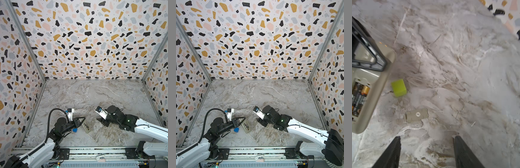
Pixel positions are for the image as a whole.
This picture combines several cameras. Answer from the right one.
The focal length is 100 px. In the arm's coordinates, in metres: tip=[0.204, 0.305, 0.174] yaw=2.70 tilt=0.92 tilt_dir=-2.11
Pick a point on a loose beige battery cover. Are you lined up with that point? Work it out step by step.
Loose beige battery cover: at (417, 114)
Spot straight below the gripper: (418, 137)
Error right in the picture ≈ -0.006 m
Error up in the picture ≈ 0.049 m
Picture right, in the arm's axes = (cos(yaw), sin(yaw)) = (cos(2.70), sin(2.70)) = (-0.904, 0.427)
Picture up, in the arm's axes = (-sin(yaw), cos(yaw)) = (-0.427, -0.904)
Move = error right * picture right + error up * picture up = -0.006 * (-0.904, 0.427) + 0.049 * (-0.427, -0.904) = (-0.015, -0.047) m
Target = tip + move = (0.204, 0.305) + (-0.015, -0.047) = (0.189, 0.258) m
Length of the move = sqrt((-0.015)^2 + (-0.047)^2) = 0.049 m
Lined up (within 0.02 m)? 0.049 >= 0.02, so no
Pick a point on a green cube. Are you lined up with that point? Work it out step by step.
Green cube: at (398, 87)
Spot straight below the gripper: (418, 137)
Error right in the picture ≈ -0.053 m
Error up in the picture ≈ 0.102 m
Picture right, in the arm's axes = (cos(yaw), sin(yaw)) = (cos(2.70), sin(2.70)) = (-0.904, 0.427)
Picture up, in the arm's axes = (-sin(yaw), cos(yaw)) = (-0.427, -0.904)
Move = error right * picture right + error up * picture up = -0.053 * (-0.904, 0.427) + 0.102 * (-0.427, -0.904) = (0.004, -0.115) m
Target = tip + move = (0.204, 0.305) + (0.004, -0.115) = (0.208, 0.190) m
Length of the move = sqrt(0.004^2 + (-0.115)^2) = 0.115 m
Lined up (within 0.02 m)? 0.115 >= 0.02, so no
